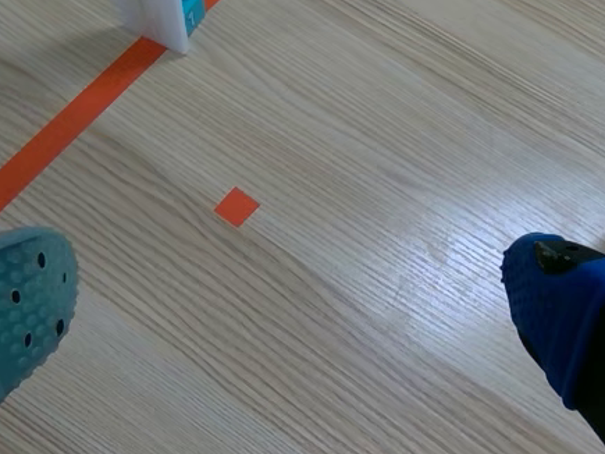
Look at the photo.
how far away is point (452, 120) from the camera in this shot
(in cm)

approx. 35.8 cm

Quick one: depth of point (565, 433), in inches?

approx. 11.4 in

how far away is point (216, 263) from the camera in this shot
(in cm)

approx. 31.8 cm

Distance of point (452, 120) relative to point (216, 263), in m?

approx. 0.180 m

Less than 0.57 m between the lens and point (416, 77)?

yes

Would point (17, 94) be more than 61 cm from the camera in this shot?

no

